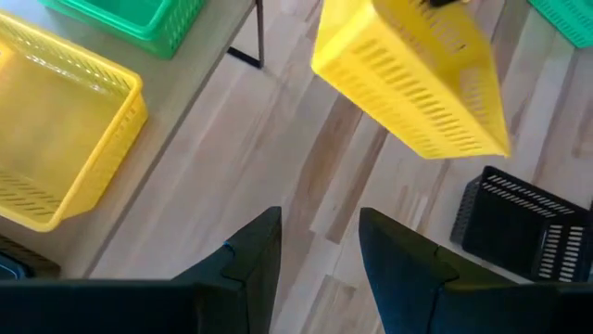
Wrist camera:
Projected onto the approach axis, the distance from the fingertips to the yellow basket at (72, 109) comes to 15.4 cm.
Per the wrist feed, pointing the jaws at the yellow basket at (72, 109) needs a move up.
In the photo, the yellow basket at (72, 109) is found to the left of the gripper.
